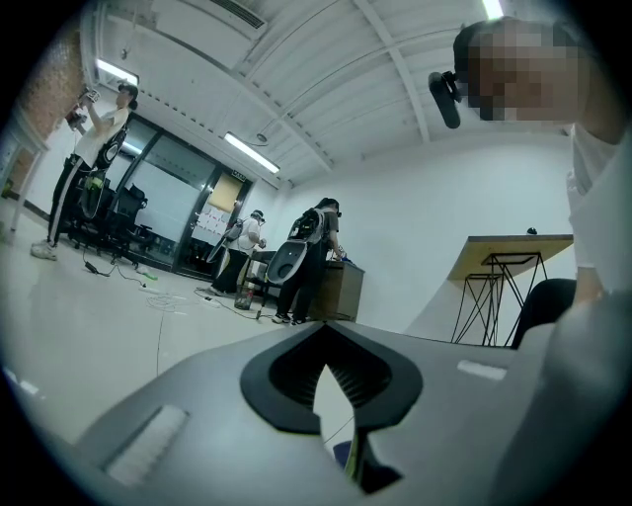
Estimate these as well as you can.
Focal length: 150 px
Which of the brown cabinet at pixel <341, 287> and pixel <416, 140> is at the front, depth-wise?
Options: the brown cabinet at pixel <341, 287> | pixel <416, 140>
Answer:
the brown cabinet at pixel <341, 287>
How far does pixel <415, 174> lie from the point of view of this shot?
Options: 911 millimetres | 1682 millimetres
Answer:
1682 millimetres
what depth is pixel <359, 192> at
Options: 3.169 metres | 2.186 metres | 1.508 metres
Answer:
2.186 metres
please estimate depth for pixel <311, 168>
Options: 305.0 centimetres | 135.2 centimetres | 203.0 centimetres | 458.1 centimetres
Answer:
305.0 centimetres
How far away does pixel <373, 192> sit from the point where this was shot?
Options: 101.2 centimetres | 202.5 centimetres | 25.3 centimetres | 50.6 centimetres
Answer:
202.5 centimetres
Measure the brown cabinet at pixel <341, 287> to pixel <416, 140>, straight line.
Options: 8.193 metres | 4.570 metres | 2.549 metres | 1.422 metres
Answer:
2.549 metres
